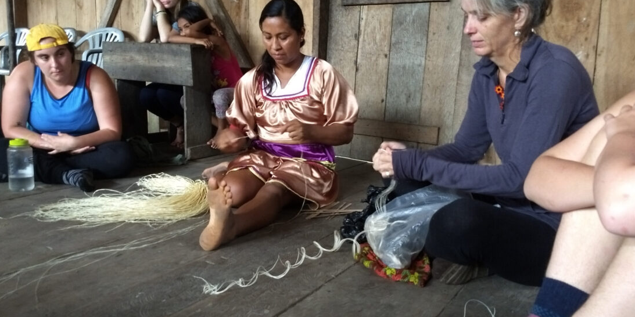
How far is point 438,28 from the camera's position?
3165 millimetres

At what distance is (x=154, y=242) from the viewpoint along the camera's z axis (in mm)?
1951

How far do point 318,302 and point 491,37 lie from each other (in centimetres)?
91

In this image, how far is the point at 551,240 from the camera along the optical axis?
1435 mm

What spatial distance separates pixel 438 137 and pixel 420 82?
356mm

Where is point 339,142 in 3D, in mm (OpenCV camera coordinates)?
(99, -71, 2406)

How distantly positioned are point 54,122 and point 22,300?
158cm

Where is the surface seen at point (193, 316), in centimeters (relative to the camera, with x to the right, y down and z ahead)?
(-32, 41, 140)

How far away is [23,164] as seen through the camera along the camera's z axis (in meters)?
2.67

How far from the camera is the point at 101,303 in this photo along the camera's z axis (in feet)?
4.80

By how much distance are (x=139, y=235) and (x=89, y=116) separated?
1135 mm

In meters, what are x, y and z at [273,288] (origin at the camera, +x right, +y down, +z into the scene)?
(-0.13, 0.39, 1.58)

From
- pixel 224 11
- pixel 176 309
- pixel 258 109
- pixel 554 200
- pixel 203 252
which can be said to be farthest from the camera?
pixel 224 11

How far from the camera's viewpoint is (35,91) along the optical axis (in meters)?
2.80

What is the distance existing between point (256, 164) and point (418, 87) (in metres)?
1.34

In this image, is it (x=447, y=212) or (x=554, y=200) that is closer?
(x=554, y=200)

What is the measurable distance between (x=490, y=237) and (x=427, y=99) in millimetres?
1924

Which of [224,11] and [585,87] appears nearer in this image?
[585,87]

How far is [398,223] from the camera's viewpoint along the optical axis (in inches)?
67.6

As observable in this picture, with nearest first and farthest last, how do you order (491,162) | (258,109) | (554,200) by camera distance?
(554,200) < (258,109) < (491,162)

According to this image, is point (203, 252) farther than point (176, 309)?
Yes

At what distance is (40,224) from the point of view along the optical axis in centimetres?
210

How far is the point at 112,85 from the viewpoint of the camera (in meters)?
2.94
